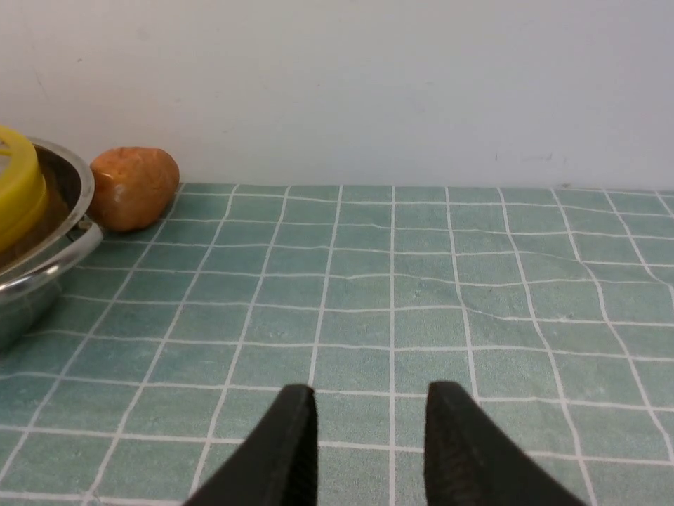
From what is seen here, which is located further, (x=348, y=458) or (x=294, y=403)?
(x=348, y=458)

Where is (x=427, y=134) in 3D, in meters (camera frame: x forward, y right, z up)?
(0.572, 0.081, 0.106)

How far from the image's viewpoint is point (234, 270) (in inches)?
19.18

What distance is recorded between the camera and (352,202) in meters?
0.580

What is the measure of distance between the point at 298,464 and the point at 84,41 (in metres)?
0.545

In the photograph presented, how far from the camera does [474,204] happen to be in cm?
56.9

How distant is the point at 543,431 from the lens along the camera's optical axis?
13.23 inches

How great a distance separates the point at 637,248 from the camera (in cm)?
49.5

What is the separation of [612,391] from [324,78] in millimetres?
341

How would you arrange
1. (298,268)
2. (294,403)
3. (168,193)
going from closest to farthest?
(294,403) → (298,268) → (168,193)

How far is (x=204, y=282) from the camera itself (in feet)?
1.558

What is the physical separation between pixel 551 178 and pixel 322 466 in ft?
1.247

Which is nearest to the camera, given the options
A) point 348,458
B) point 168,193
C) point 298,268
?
point 348,458

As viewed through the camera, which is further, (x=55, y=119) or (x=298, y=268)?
(x=55, y=119)

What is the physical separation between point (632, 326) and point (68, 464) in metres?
0.344

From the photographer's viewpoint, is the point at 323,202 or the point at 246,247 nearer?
the point at 246,247

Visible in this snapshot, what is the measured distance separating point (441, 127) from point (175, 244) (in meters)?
0.251

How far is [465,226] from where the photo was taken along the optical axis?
1.759 feet

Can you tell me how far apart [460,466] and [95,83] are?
0.563 m

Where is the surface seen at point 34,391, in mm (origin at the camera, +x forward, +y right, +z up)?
(379, -177, -81)

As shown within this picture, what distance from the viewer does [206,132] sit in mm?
588

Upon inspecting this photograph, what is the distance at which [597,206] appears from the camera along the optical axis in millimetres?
557

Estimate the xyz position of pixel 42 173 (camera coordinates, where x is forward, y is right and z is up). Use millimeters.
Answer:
(434, -197, 53)
